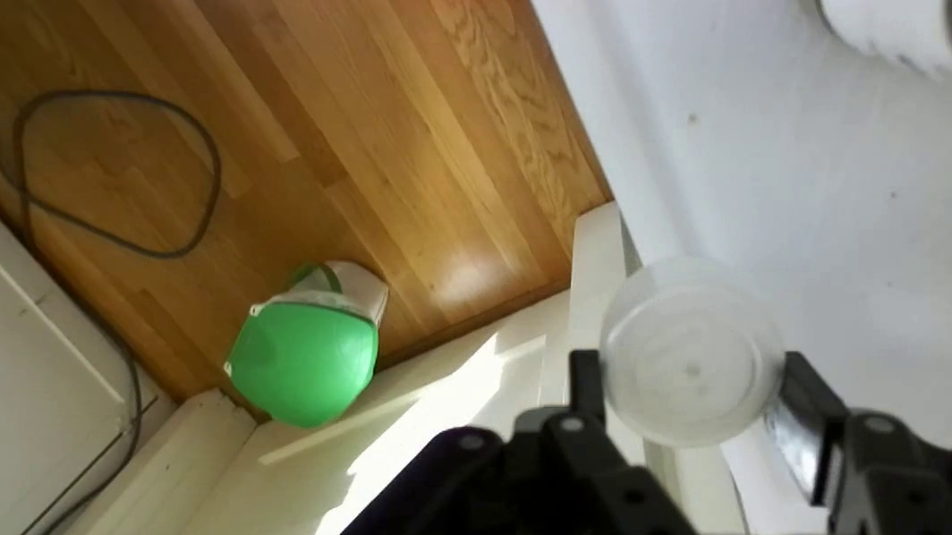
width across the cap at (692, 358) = 0.043 m.
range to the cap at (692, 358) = 0.156 m.
